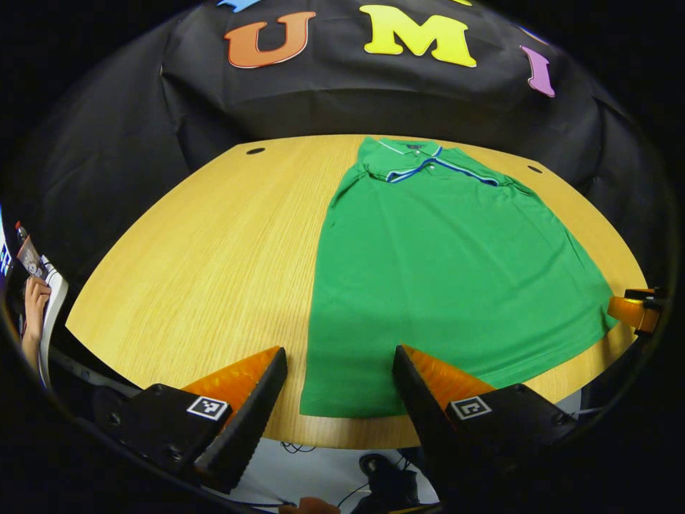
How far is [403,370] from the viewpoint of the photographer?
12.1 centimetres

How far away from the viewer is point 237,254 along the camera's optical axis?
0.234 meters

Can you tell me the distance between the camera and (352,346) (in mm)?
157

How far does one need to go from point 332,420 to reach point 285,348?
72 millimetres

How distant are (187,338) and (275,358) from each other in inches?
4.06

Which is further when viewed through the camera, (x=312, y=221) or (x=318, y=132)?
(x=318, y=132)

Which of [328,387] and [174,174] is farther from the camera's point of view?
[174,174]

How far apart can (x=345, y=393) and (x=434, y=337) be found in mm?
82

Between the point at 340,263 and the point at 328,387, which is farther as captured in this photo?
the point at 340,263

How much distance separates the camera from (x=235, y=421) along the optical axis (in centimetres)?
6.1

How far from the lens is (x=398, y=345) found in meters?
0.144

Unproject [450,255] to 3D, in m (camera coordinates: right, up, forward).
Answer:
(0.111, 0.002, 0.215)

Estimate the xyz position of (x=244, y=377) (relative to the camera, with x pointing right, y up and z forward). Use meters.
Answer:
(-0.054, -0.075, 0.101)

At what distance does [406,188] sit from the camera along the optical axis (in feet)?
1.028

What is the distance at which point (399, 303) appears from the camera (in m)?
0.181

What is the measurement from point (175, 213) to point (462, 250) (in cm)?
43.3

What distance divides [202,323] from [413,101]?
74.3cm

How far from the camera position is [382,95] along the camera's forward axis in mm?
492

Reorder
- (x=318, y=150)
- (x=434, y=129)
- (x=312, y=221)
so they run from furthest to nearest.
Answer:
(x=434, y=129) → (x=318, y=150) → (x=312, y=221)

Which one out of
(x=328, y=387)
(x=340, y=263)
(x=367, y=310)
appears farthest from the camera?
(x=340, y=263)

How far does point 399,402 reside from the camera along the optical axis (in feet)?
0.401

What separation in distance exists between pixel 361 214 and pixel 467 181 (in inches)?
8.90

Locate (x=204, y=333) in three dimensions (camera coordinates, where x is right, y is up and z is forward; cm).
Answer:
(-12.2, -7.5, 16.4)
